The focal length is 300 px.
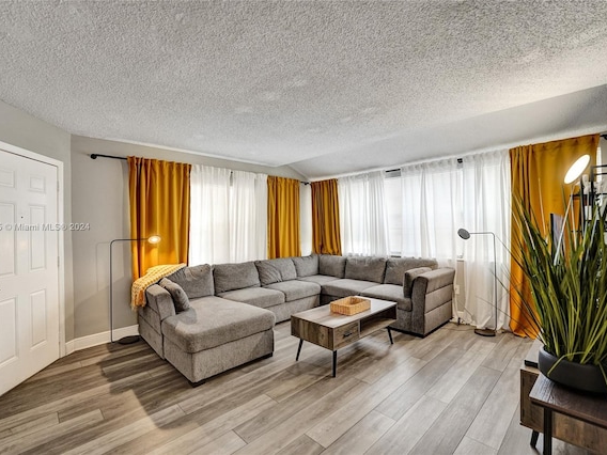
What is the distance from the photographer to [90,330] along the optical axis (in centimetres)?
337

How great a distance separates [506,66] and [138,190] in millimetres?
3855

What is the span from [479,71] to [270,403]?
113 inches

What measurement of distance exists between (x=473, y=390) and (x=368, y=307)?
114 centimetres

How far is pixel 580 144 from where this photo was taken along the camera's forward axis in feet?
10.8

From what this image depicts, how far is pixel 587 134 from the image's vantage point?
3.30 m

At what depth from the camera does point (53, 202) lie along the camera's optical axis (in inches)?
118

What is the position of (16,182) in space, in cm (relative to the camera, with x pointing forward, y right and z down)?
(254, -250, -39)

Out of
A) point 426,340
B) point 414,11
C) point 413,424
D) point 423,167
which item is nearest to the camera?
point 414,11

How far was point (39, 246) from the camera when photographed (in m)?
2.80

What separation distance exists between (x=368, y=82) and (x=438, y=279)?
102 inches

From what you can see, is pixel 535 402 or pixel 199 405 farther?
pixel 199 405

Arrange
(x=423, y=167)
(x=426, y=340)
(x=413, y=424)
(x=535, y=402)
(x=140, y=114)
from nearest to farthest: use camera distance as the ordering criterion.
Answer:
(x=535, y=402) → (x=413, y=424) → (x=140, y=114) → (x=426, y=340) → (x=423, y=167)

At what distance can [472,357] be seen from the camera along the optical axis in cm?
308

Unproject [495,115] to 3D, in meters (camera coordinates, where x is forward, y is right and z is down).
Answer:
(3.29, 2.05, -1.20)

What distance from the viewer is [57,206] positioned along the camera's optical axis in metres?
3.03

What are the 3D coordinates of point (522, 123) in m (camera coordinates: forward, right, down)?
(3.34, 2.37, -1.13)

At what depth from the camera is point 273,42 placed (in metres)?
1.76

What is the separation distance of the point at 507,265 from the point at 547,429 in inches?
113

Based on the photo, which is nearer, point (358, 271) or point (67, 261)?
point (67, 261)

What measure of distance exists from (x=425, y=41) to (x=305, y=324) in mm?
2448

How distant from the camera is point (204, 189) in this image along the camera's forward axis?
4.34 meters

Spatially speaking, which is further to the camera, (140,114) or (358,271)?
(358,271)
